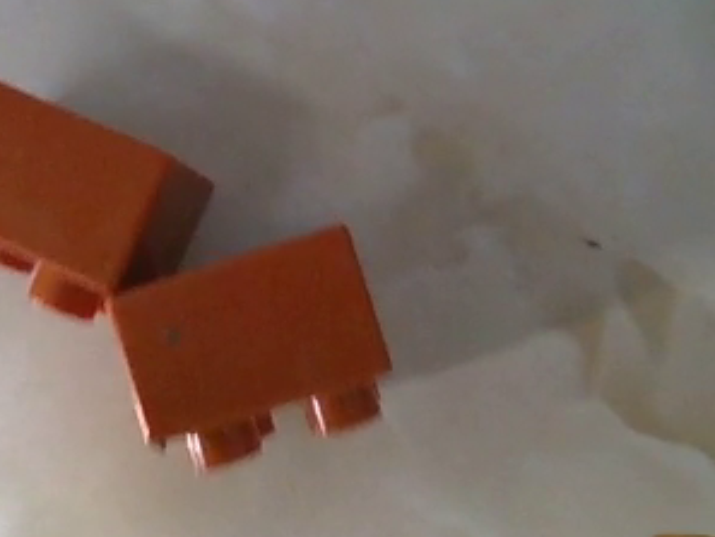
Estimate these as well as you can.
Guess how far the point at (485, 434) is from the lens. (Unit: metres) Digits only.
0.146

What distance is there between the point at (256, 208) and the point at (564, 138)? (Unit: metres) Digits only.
0.048

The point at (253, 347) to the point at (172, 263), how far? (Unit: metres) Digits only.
0.032

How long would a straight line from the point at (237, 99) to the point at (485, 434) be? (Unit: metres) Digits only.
0.064

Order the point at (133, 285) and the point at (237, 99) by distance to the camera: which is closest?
point at (133, 285)

